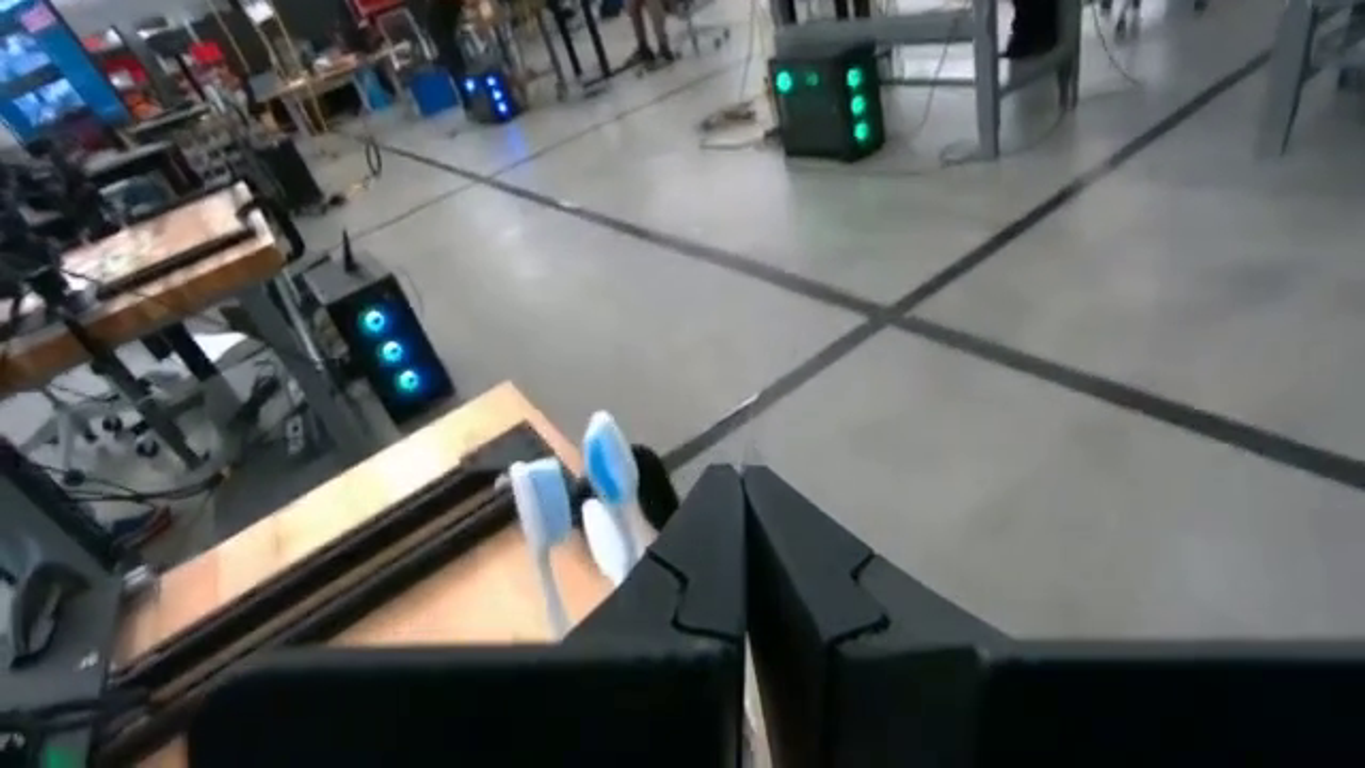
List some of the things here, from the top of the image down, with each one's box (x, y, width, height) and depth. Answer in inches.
black computer tower: [768, 43, 117, 119], 124.6 in
black computer tower: [459, 66, 66, 58], 232.3 in
blue bin: [410, 68, 49, 49], 246.7 in
wooden table: [0, 186, 284, 207], 57.7 in
black metal rail: [96, 226, 162, 75], 59.9 in
black computer tower: [301, 258, 153, 167], 87.8 in
wooden table: [117, 384, 493, 384], 17.5 in
blue and white toothbrush: [508, 459, 64, 179], 8.5 in

